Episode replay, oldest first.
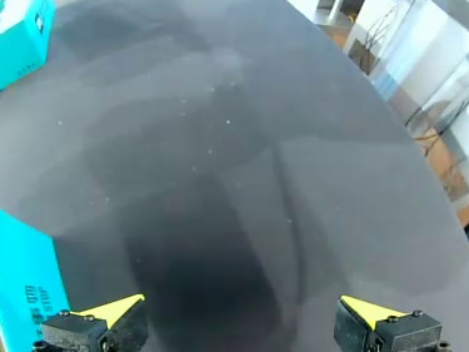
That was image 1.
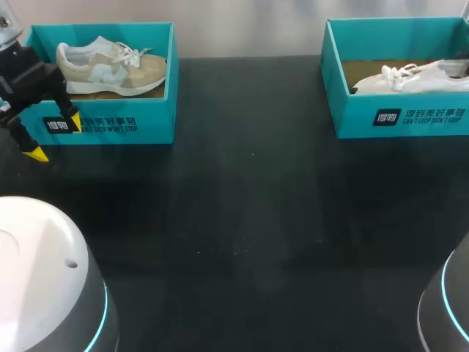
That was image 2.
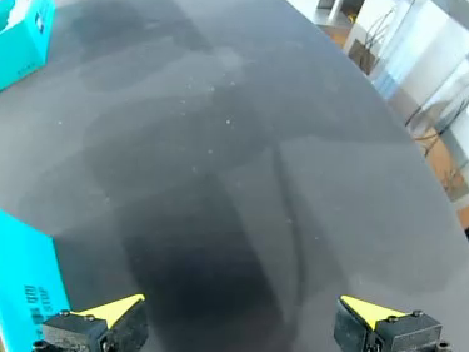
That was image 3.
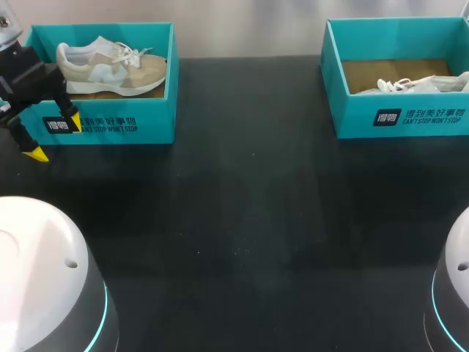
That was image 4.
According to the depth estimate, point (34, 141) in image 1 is 36 cm from the camera.
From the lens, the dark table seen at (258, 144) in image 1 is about 39 cm away.
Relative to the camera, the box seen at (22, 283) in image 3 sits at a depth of 19 cm.
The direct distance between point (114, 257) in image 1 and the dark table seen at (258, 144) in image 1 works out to 25 cm.
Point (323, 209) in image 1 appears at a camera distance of 35 cm.
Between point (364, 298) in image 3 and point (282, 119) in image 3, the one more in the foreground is point (364, 298) in image 3.
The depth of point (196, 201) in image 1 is 34 cm.
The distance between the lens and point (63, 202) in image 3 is 32 cm.
